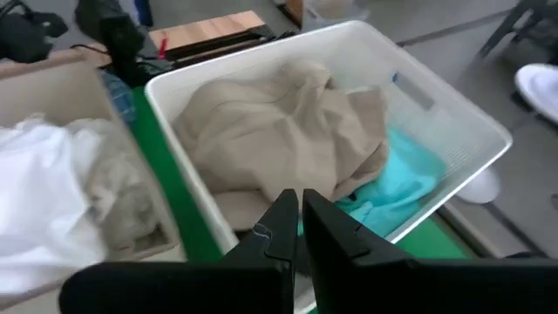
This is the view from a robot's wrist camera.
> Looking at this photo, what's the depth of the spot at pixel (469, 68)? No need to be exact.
That's 2433 mm.
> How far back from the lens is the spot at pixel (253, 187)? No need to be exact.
The spot at pixel (253, 187) sits about 311 mm away.
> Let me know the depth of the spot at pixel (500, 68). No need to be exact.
I'd say 2479 mm.
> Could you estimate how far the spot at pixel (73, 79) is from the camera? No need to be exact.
Its depth is about 347 mm.
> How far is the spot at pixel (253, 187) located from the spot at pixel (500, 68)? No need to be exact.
About 3065 mm apart.
